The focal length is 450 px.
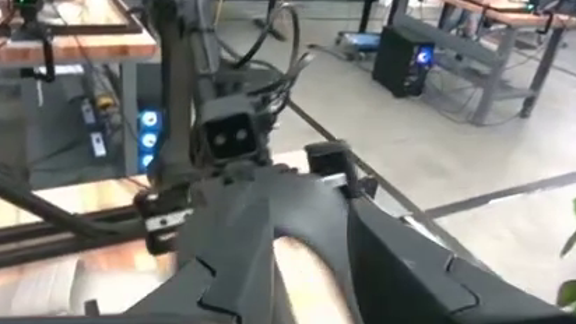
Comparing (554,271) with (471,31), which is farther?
(471,31)

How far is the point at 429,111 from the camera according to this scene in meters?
3.662

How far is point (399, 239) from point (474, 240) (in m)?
2.465

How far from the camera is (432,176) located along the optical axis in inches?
110.61

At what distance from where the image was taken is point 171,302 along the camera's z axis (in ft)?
0.202

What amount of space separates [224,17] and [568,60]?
13.186 feet

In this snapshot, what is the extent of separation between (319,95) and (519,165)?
4.983 feet

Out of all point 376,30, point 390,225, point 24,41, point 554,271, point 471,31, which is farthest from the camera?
point 376,30

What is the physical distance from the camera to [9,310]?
56.4 centimetres

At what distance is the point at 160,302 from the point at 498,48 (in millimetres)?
3758

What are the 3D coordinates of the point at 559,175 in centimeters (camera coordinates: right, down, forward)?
(179.8, 8.5, 304.2)

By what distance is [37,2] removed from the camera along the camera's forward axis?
4.963 ft

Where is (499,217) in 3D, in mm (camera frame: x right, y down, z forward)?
(1168, 302, 2550)

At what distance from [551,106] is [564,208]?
1755mm

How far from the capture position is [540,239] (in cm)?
242.8

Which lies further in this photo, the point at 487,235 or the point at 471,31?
the point at 471,31

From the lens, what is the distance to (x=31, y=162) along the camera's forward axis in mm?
1948

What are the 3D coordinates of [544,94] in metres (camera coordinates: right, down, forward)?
(2.434, -0.648, 4.321)

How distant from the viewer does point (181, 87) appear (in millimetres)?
618

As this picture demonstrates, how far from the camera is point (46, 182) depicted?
1.846m

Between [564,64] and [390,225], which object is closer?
[390,225]

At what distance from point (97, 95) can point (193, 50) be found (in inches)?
85.85

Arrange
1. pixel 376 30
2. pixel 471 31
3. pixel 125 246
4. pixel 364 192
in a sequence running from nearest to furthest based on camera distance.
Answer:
pixel 364 192
pixel 125 246
pixel 471 31
pixel 376 30
